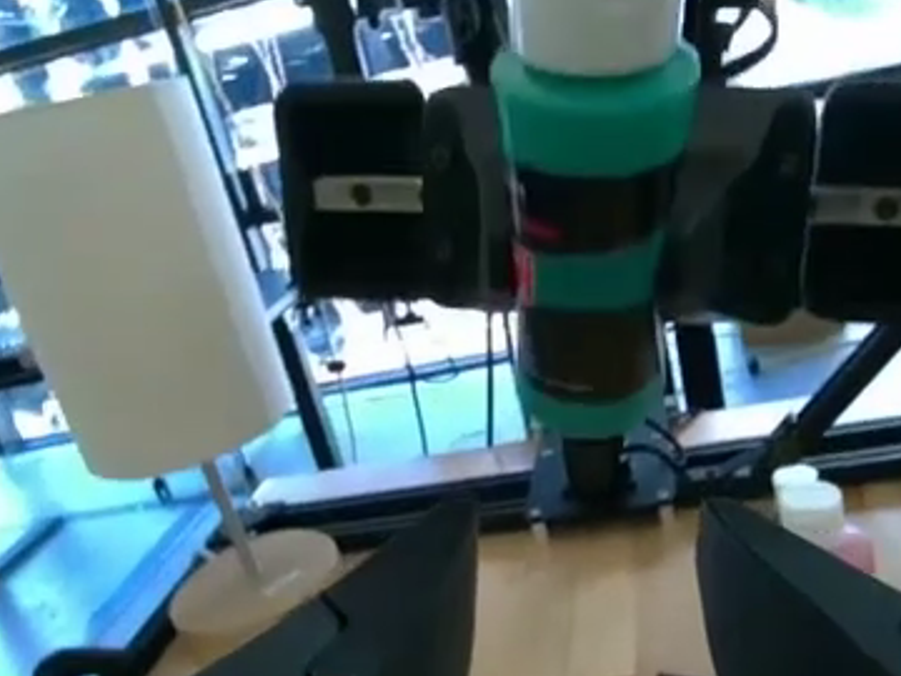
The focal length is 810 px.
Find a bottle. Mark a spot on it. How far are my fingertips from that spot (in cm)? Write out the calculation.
Where the fingertips would meet: at (585, 532), depth ≈ 11.0 cm
Bottle: at (807, 504), depth ≈ 35.9 cm
Ahead = object depth - fingertip depth = 35.9 - 11.0 = 24.9 cm
Right of the fingertips ≈ 12.2 cm
Down from the fingertips ≈ 3.1 cm
Total distance = √(ahead² + right² + down²) = √(24.9² + 12.2² + 3.1²) = 27.9 cm
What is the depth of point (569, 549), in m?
0.661
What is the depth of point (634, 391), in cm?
15.9
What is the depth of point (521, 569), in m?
0.650
